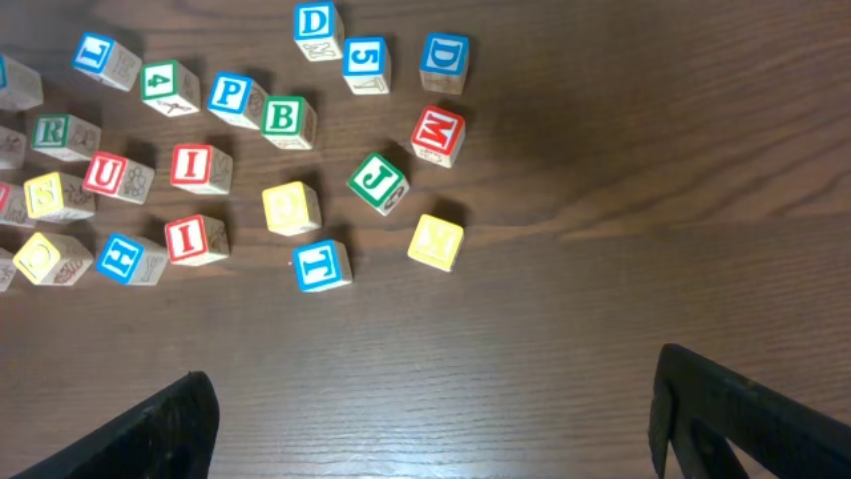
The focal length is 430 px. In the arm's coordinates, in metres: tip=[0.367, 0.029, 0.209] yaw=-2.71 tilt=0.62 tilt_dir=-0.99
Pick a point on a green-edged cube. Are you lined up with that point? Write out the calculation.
Green-edged cube: pixel (287, 131)
Spot straight below the gripper: (453, 342)
Error right in the image ≈ -0.117 m
Error up in the image ≈ 0.148 m
Image right, in the arm's axes = (cos(yaw), sin(yaw)) = (cos(-2.71), sin(-2.71)) = (-0.908, -0.418)
Image up, in the arm's axes = (-sin(yaw), cos(yaw)) = (0.418, -0.908)
Move = error right × image right + error up × image up = -0.117 × (-0.908, -0.418) + 0.148 × (0.418, -0.908) = (0.168, -0.085) m
New position = tip + move = (0.367, 0.029) + (0.168, -0.085) = (0.535, -0.056) m
Distance to move = √(0.168² + (-0.085)²) = 0.188 m
Lined up (within 0.02 m)? 0.188 ≥ 0.02, so no
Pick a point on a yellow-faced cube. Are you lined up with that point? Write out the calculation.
Yellow-faced cube: pixel (439, 234)
Spot straight below the gripper: (453, 342)
Error right in the image ≈ -0.008 m
Error up in the image ≈ 0.071 m
Image right, in the arm's axes = (cos(yaw), sin(yaw)) = (cos(-2.71), sin(-2.71)) = (-0.908, -0.418)
Image up, in the arm's axes = (-sin(yaw), cos(yaw)) = (0.418, -0.908)
Move = error right × image right + error up × image up = -0.008 × (-0.908, -0.418) + 0.071 × (0.418, -0.908) = (0.037, -0.061) m
New position = tip + move = (0.367, 0.029) + (0.037, -0.061) = (0.404, -0.032) m
Distance to move = √(0.037² + (-0.061)²) = 0.071 m
Lined up (within 0.02 m)? 0.071 ≥ 0.02, so no
